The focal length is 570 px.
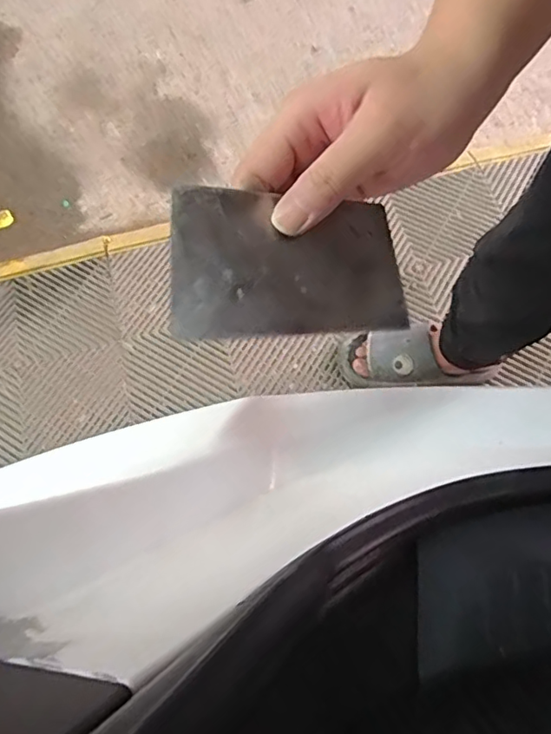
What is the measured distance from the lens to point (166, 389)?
1.029m

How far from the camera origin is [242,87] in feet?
4.418

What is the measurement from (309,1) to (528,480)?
60.48 inches

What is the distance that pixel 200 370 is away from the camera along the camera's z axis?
3.436 ft

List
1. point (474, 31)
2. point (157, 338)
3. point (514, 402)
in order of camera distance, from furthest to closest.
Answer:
point (157, 338)
point (514, 402)
point (474, 31)

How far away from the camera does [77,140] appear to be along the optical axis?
4.293 ft

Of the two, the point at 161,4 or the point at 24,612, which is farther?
the point at 161,4

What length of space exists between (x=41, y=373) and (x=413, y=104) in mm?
965

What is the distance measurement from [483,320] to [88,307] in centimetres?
74.1

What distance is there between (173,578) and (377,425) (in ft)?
0.568

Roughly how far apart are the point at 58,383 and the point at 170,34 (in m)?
0.944

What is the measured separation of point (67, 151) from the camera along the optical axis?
1.299 metres

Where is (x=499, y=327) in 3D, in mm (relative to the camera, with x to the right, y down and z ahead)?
(299, -53, 766)

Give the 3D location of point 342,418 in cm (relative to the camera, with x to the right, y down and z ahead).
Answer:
(4.0, 3.1, 34.4)

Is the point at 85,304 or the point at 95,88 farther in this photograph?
the point at 95,88

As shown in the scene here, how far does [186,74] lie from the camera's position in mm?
1370

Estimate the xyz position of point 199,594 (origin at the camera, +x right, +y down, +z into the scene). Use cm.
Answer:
(-2.7, 8.0, 19.9)

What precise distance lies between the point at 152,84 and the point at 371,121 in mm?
1298

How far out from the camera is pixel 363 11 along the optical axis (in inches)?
55.70

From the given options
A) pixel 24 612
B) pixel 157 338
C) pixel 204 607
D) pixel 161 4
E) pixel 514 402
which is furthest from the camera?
pixel 161 4

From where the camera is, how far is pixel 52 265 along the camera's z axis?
1175mm

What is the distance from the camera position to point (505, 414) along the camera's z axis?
342 mm

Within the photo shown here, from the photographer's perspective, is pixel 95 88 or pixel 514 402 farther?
pixel 95 88
